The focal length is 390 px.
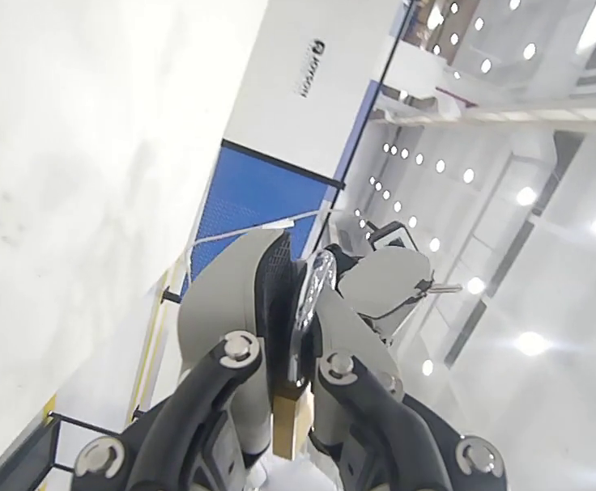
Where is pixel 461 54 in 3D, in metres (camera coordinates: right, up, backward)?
(2.692, 3.137, -6.430)

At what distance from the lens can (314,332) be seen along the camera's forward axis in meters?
0.113

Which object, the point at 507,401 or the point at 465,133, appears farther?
the point at 465,133

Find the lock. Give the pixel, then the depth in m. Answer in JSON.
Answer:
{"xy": [286, 425], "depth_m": 0.115}

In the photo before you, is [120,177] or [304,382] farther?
[120,177]

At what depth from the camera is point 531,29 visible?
5.247 meters

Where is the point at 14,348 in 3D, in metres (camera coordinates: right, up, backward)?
(-0.194, -0.070, -0.254)

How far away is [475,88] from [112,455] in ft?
21.895

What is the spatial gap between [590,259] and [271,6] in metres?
4.187

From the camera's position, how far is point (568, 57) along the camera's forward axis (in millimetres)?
4578

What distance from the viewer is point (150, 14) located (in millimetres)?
261

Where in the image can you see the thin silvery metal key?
(446,286)

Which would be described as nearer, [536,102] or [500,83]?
[536,102]

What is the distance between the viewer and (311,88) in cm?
275.9

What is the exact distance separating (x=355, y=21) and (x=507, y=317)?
13.516ft

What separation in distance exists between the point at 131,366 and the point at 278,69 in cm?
272.6

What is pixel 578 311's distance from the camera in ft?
13.816

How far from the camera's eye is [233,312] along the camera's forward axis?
105mm

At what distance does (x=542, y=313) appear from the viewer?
4.562m
